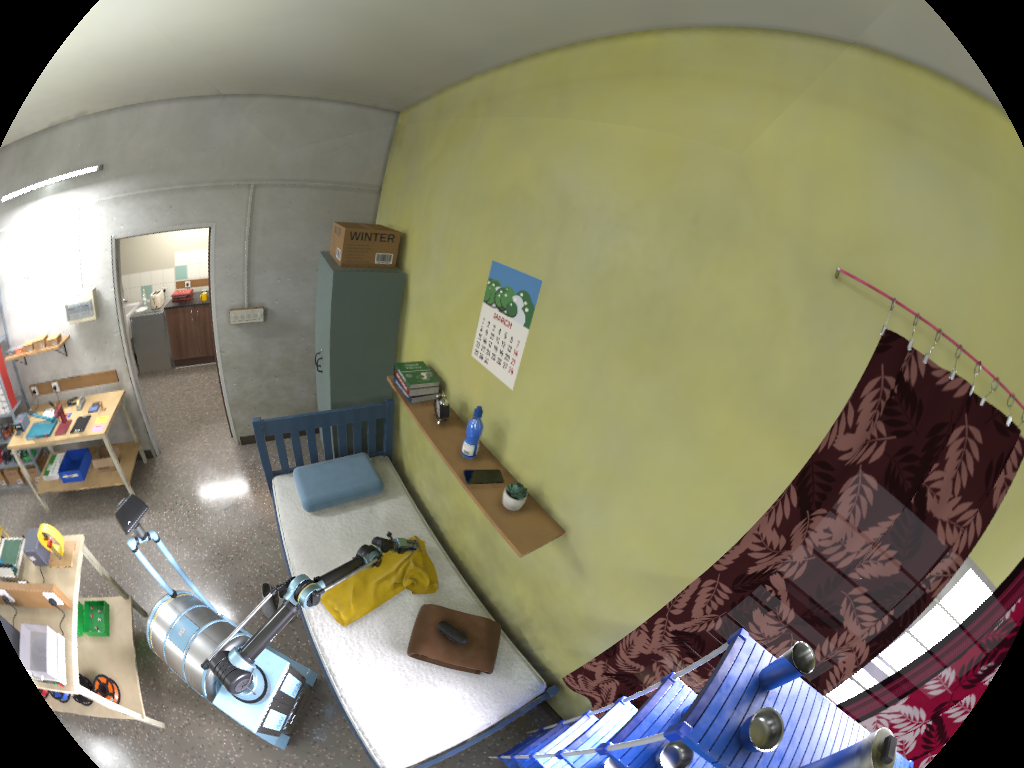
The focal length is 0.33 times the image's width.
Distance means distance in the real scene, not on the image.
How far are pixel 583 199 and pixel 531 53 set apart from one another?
806 mm

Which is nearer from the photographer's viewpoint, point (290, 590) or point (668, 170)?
point (668, 170)

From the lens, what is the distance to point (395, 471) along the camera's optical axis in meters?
2.250

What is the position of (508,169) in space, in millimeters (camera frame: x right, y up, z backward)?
(-14, 831, -1138)

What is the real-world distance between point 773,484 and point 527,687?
1411mm

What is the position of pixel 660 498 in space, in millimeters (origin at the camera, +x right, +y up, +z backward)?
(401, -309, -824)

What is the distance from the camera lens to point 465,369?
4.961 feet

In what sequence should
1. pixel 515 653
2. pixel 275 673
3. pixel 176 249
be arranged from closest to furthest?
pixel 275 673 → pixel 515 653 → pixel 176 249

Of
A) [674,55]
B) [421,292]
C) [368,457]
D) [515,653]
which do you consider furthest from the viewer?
[368,457]

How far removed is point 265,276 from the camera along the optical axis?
2056 mm

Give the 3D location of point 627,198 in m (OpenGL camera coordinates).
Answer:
(0.313, 0.503, -0.791)

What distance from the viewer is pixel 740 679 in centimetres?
36.0

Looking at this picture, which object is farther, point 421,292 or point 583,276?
point 421,292

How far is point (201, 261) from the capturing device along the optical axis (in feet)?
9.948

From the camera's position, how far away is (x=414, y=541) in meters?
1.683

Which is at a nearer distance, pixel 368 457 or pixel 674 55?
pixel 674 55

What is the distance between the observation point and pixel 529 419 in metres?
1.211

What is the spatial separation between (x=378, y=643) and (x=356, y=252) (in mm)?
2104

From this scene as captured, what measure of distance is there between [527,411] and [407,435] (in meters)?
1.262

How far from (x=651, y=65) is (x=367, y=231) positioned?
1.701 m

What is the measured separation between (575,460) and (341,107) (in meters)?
2.808

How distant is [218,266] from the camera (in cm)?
176.1

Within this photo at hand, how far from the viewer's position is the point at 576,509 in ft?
3.519
